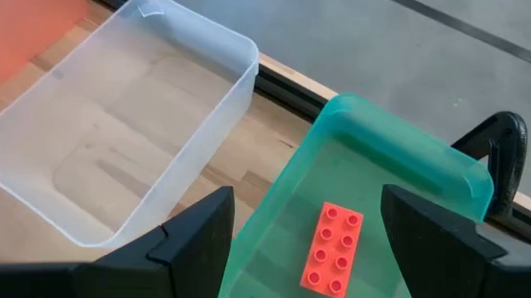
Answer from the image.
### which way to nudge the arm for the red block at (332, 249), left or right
Should be right.

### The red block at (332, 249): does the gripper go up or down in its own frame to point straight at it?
The gripper should go down.

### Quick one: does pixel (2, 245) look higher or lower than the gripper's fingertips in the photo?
Pixel (2, 245) is lower in the photo.

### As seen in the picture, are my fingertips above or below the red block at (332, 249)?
In the picture, the fingertips are above the red block at (332, 249).

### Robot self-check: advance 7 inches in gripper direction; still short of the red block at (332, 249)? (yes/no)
No.

